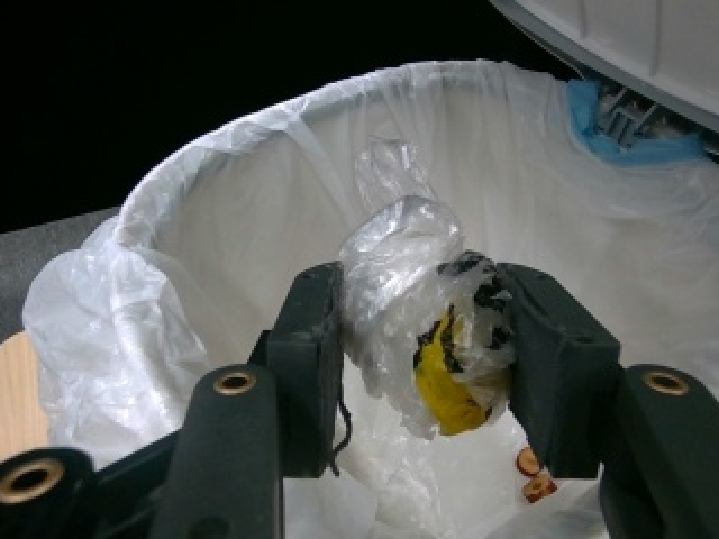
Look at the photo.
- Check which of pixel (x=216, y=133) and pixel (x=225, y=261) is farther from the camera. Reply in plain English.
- When pixel (x=216, y=133) and pixel (x=225, y=261) are compared by camera distance, the farther is pixel (x=225, y=261).
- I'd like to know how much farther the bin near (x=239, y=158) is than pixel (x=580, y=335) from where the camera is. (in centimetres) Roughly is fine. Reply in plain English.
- The distance from the camera to the bin near (x=239, y=158) exceeds that to pixel (x=580, y=335) by 13 centimeters.
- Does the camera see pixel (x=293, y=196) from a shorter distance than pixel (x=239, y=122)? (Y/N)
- N
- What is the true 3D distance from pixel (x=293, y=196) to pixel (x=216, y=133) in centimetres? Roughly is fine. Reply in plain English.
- The segment joining pixel (x=293, y=196) and pixel (x=216, y=133) has a length of 5 centimeters.
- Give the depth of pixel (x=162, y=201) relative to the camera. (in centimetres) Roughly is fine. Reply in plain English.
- From the viewpoint of this photo, pixel (x=162, y=201) is 17 centimeters away.
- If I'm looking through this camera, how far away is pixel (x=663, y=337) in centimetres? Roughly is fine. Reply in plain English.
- The depth of pixel (x=663, y=337) is 20 centimeters.
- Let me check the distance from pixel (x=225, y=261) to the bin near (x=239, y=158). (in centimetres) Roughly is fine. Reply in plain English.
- From pixel (x=225, y=261) to the bin near (x=239, y=158) it is 5 centimeters.
